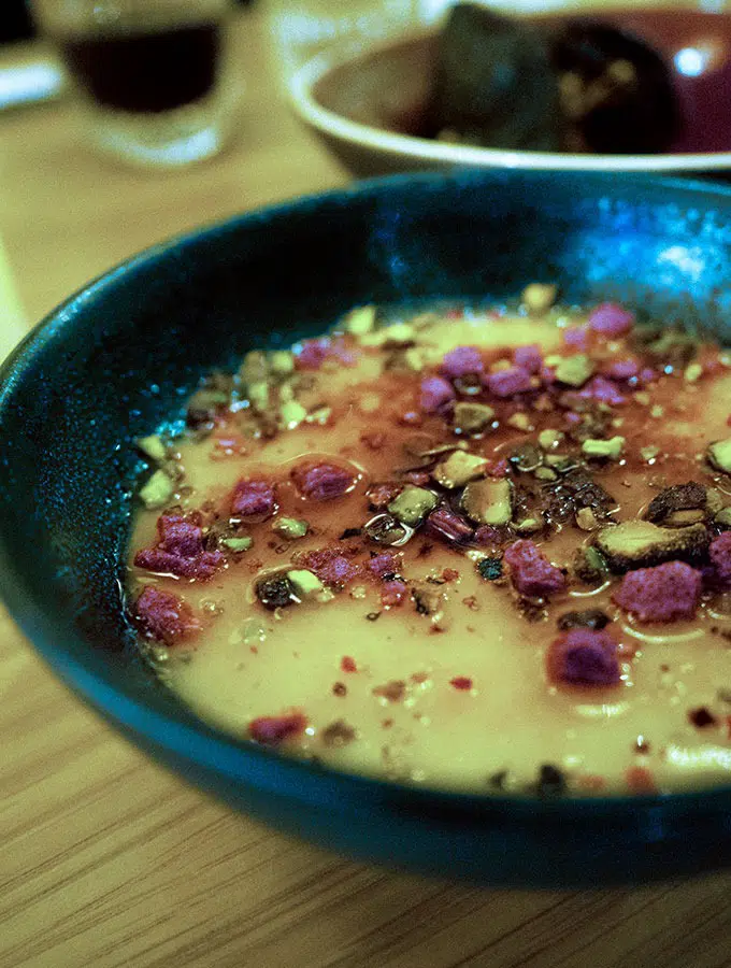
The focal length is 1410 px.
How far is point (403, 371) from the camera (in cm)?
22.5
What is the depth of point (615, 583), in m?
0.179
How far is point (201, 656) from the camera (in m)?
0.176
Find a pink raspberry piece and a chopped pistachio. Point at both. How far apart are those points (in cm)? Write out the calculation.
Pink raspberry piece: pixel (660, 592), depth ≈ 17.3 cm
Chopped pistachio: pixel (649, 544), depth ≈ 17.8 cm
Gap across the image ≈ 0.6 cm
Depth gap = 17.8 − 17.3 = 0.5 cm
Total distance = √(gap across the image² + depth gap²) = √(0.6² + 0.5²) = 0.8 cm
